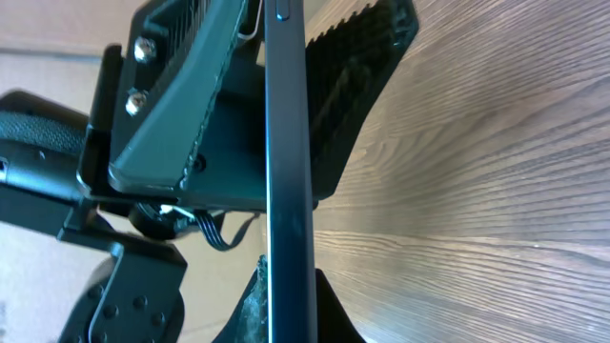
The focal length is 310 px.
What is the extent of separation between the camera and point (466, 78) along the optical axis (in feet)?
0.97

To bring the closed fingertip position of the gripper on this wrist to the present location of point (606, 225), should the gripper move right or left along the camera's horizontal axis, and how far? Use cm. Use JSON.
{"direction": "right", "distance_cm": 21.6}

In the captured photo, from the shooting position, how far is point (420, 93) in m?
0.34

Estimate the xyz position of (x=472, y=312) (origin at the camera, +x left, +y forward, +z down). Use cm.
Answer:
(-17.3, 31.1, 14.5)

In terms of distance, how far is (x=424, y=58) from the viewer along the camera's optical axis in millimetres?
335

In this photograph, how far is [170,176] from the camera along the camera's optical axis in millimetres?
104

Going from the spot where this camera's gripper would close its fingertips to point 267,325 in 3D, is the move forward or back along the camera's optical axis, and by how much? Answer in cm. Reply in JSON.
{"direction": "back", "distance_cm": 3.4}

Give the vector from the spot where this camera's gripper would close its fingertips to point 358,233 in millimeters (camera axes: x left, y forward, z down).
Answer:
(-85, 364, 60)

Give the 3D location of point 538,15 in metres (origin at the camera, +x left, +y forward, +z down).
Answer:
(-0.187, 0.241, -0.122)

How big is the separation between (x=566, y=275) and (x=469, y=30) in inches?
8.93

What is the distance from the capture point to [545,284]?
0.25 meters

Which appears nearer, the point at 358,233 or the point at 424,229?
the point at 424,229

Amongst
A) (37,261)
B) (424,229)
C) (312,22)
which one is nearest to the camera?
(424,229)

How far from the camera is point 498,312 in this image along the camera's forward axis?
0.942ft

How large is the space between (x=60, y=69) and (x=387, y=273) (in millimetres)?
835

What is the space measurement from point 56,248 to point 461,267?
2.661 ft

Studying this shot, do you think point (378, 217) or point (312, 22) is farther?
point (312, 22)

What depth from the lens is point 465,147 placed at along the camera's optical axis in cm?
30.3

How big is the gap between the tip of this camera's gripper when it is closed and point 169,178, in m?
0.06

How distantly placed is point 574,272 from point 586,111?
0.12 m

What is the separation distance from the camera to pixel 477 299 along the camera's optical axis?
1.003 ft

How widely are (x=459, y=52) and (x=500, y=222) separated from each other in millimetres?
166

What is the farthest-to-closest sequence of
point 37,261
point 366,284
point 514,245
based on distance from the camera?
1. point 37,261
2. point 366,284
3. point 514,245

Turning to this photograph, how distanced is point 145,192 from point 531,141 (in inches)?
11.26

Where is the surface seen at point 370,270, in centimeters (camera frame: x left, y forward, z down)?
(-9.8, 44.4, 14.4)

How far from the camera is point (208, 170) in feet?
0.37

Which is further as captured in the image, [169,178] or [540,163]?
[540,163]
